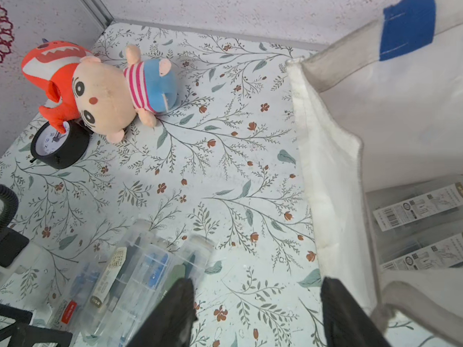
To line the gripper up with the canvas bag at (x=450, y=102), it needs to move 0.189 meters to the right.
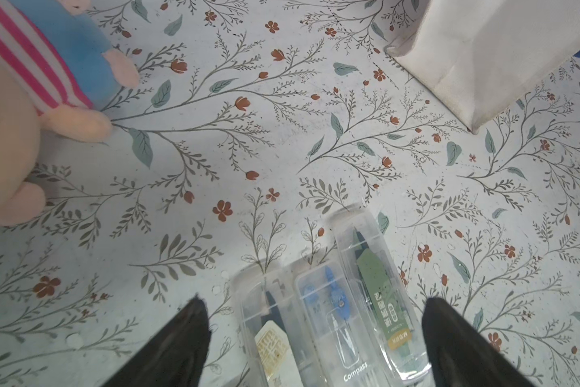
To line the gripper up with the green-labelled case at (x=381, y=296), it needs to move 0.047 meters to the right.
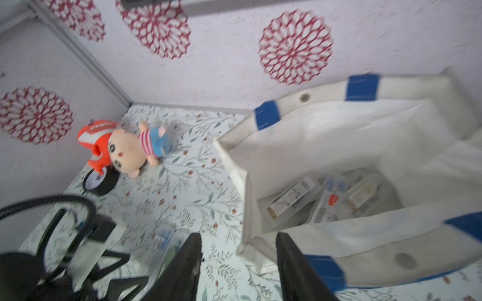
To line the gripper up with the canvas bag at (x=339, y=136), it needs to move 0.180 meters to the right.
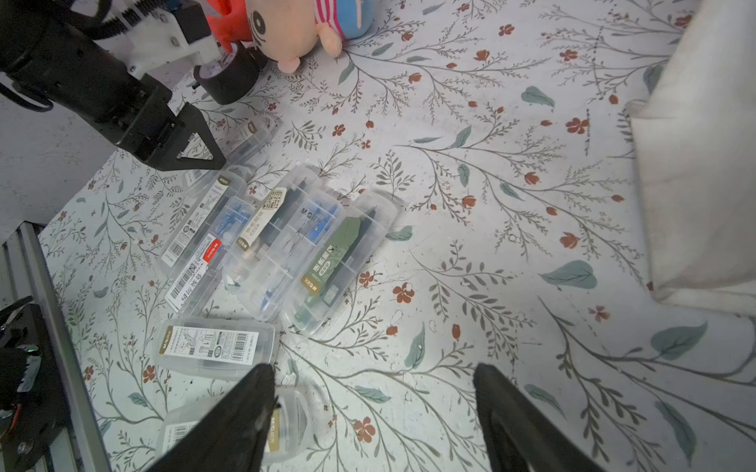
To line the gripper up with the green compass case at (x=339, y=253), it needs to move 0.033 meters to the left.
